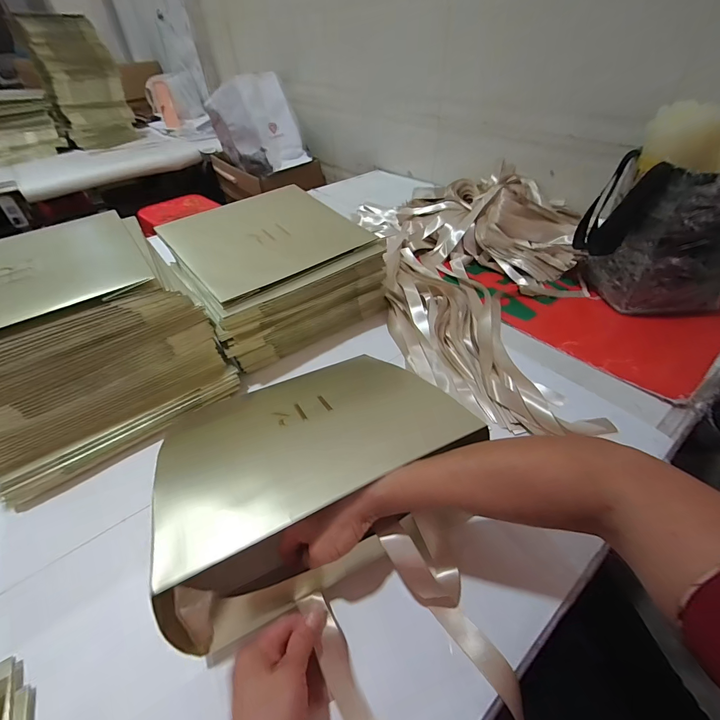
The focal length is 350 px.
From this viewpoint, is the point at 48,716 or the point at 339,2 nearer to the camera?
the point at 48,716

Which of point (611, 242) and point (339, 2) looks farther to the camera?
point (339, 2)

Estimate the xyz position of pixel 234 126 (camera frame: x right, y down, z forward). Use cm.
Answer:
(-50.3, -93.3, 140.4)

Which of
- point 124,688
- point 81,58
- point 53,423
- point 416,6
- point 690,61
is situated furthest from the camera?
point 81,58

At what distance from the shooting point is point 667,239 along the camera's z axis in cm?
55.8

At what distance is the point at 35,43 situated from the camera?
1518 millimetres

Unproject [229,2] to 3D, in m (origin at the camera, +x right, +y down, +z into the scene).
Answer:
(-0.616, -1.690, 1.660)

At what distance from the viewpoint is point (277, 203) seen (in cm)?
69.8

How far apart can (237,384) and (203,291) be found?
149mm

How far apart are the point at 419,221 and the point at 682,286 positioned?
1.778 feet

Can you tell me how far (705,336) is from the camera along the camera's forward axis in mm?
523

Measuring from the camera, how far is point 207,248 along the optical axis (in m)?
0.607

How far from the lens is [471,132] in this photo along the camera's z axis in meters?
1.044

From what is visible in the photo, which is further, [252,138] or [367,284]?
[252,138]

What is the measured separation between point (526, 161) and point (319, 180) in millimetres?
956

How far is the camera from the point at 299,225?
25.95 inches

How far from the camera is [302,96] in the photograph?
5.354 ft

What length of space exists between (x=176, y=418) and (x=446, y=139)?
1.127 m

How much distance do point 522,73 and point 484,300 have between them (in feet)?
2.107

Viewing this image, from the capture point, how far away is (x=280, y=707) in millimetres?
249

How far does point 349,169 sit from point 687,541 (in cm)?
164.4

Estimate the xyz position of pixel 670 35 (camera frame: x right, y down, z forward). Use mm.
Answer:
(537, -560, 607)

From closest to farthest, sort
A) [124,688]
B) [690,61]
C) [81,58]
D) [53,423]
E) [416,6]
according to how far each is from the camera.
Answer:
1. [124,688]
2. [53,423]
3. [690,61]
4. [416,6]
5. [81,58]
